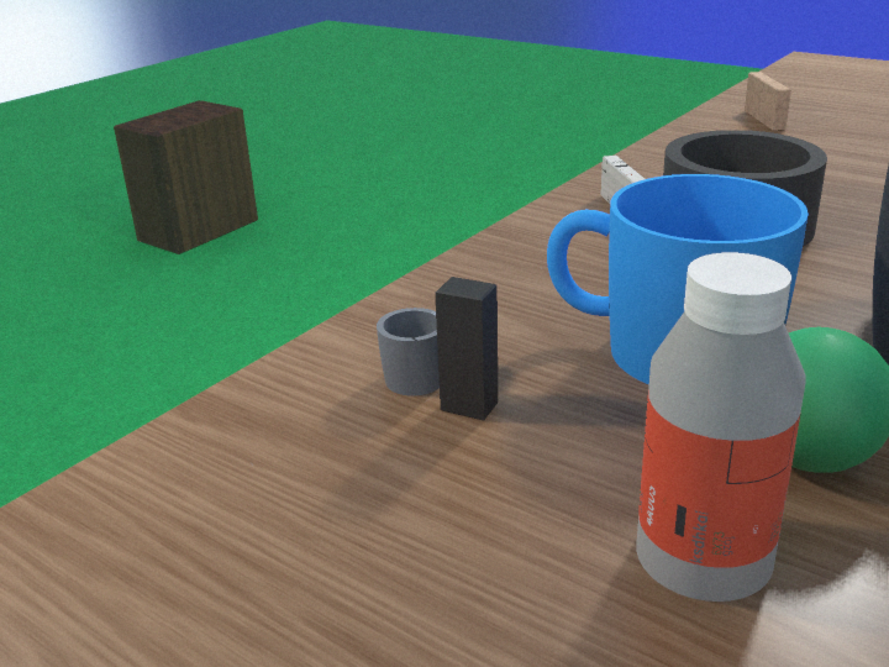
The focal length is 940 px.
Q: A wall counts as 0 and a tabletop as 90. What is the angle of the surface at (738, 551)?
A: Approximately 0 degrees.
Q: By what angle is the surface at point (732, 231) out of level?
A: Approximately 88 degrees.
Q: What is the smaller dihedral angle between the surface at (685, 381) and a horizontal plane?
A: Approximately 64 degrees.
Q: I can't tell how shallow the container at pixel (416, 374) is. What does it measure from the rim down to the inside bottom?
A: Approximately 2.3cm.
